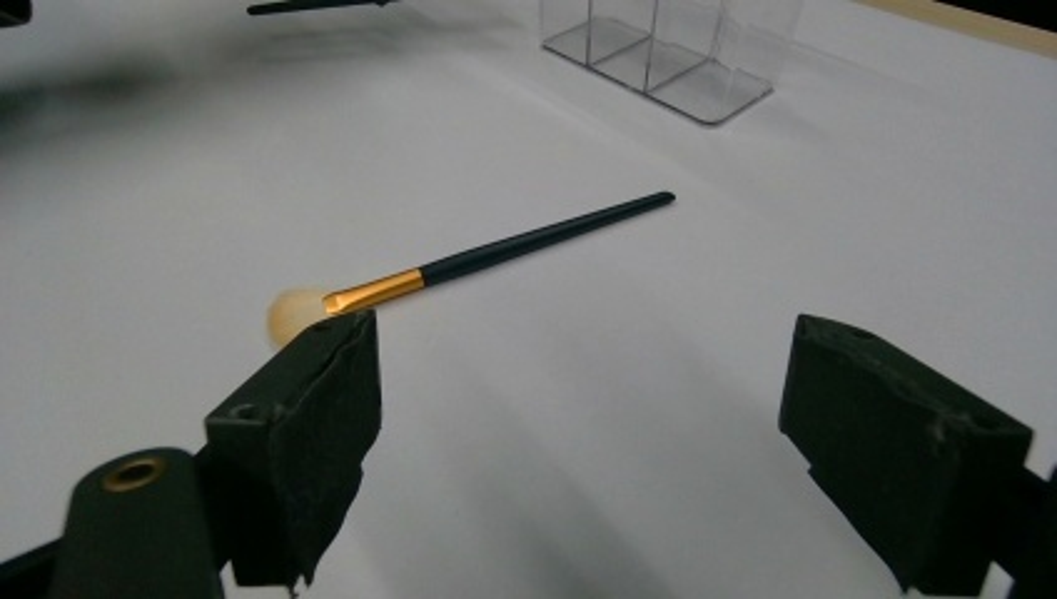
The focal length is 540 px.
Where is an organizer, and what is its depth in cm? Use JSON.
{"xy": [691, 53], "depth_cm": 24.8}
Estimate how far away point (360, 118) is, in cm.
28.6
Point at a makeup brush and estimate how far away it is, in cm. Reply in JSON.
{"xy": [302, 305], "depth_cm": 19.1}
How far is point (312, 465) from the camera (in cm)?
7.0
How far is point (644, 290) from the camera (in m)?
0.198
